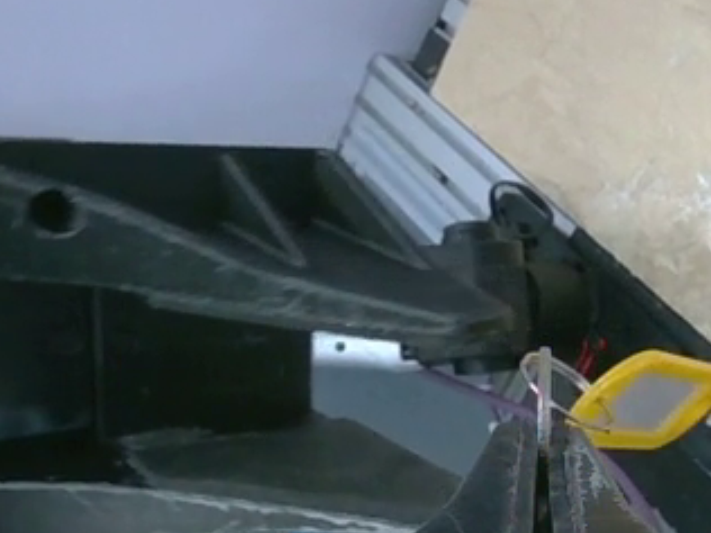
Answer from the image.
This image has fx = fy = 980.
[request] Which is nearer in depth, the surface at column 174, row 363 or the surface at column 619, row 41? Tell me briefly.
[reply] That's the surface at column 174, row 363.
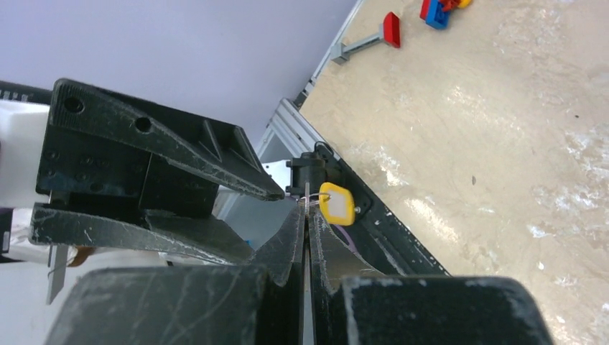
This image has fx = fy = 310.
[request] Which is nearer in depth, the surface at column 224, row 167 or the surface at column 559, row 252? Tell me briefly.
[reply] That's the surface at column 224, row 167.
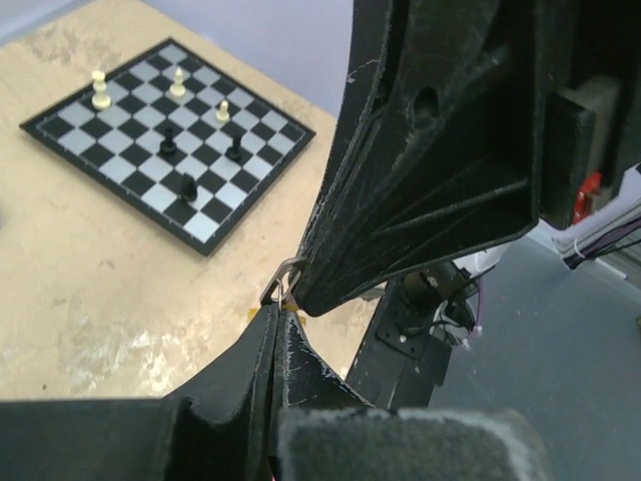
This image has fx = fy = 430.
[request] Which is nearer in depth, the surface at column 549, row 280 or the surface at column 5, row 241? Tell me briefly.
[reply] That's the surface at column 5, row 241.
